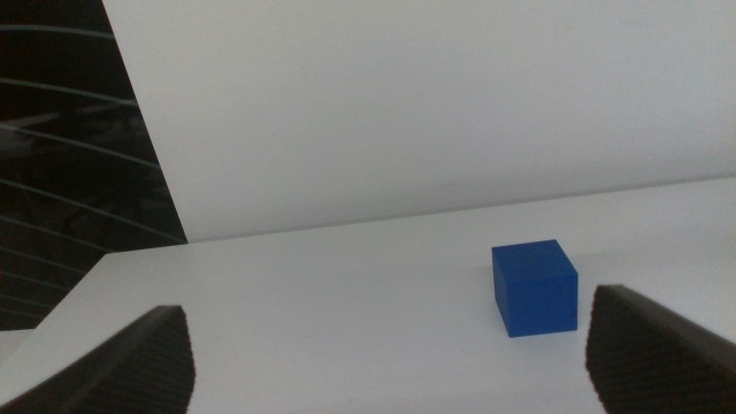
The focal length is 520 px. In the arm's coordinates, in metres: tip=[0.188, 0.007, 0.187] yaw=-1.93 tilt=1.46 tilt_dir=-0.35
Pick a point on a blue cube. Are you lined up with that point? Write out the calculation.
Blue cube: at (535, 275)
Going straight down, the gripper lands: below the image
Gap right in the image ≈ 0.101 m
Gap up in the image ≈ 0.214 m
Image right, in the arm's axes = (cos(yaw), sin(yaw)) = (cos(-1.93), sin(-1.93)) = (-0.352, -0.936)
Image up, in the arm's axes = (-sin(yaw), cos(yaw)) = (0.936, -0.352)
Move = gap right * image right + gap up * image up = 0.101 * (-0.352, -0.936) + 0.214 * (0.936, -0.352) = (0.165, -0.170) m
Target = tip + move = (0.188, 0.007) + (0.165, -0.170) = (0.353, -0.163) m
Length of the move = sqrt(0.165^2 + (-0.170)^2) = 0.237 m
Lined up (within 0.02 m)? 0.237 >= 0.02, so no
